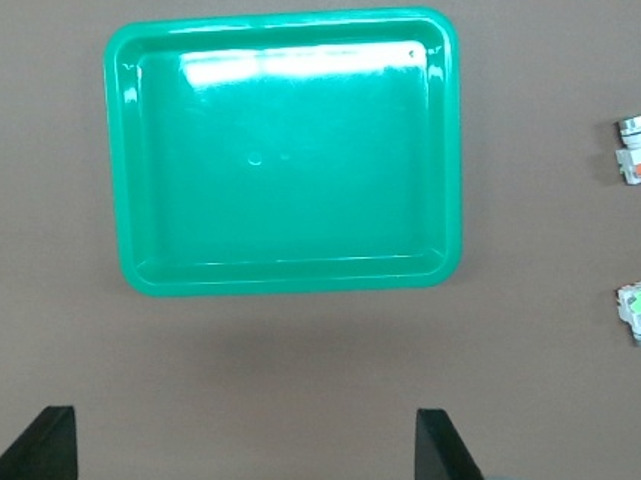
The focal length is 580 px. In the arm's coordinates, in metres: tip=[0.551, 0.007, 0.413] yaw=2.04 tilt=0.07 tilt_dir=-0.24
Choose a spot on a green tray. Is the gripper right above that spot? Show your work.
Green tray: pixel (287, 144)
Where the gripper would land: (293, 207)
Offset right in the image ≈ -0.005 m
Offset up in the image ≈ 0.063 m
Image right, in the arm's axes = (cos(yaw), sin(yaw)) = (cos(2.04), sin(2.04)) = (-0.452, 0.892)
Image up, in the arm's axes = (-sin(yaw), cos(yaw)) = (-0.892, -0.452)
Move = offset right · image right + offset up · image up = -0.005 · (-0.452, 0.892) + 0.063 · (-0.892, -0.452) = (-0.054, -0.033) m
Goal = tip + move = (0.551, 0.007) + (-0.054, -0.033) = (0.497, -0.026) m
Length of the move = √((-0.054)² + (-0.033)²) = 0.063 m
Lined up (within 0.02 m)? 0.063 ≥ 0.02, so no
